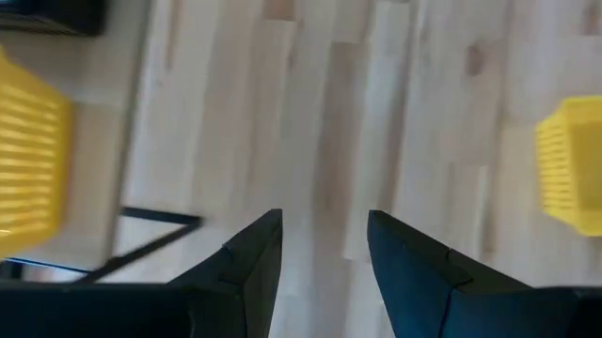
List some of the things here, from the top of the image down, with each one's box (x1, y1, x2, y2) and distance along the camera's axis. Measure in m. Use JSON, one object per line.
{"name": "yellow plastic basket", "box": [0, 47, 71, 257], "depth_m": 0.167}
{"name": "yellow plastic basket", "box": [536, 97, 602, 236], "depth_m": 0.251}

